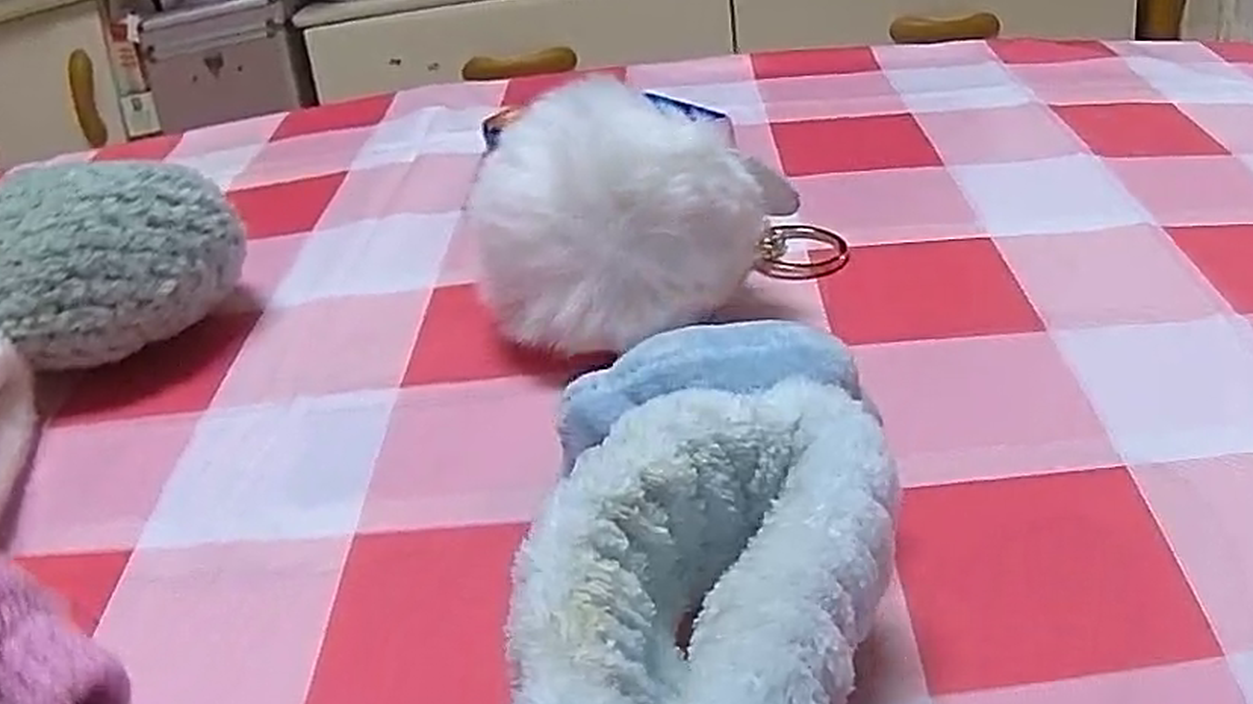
Operator: Please report the distance between the lens and the green knitted ball. In millimetres, please. Digits only.
Robot: 267
Operator: Not the length, the width: how wide is the white pompom at (618, 215) (millimetres)? Digits only.
Robot: 64
Operator: Give me the direct distance from the white pompom at (618, 215) to the green knitted ball at (88, 262). In millimetres, please. Digits only.
Robot: 142
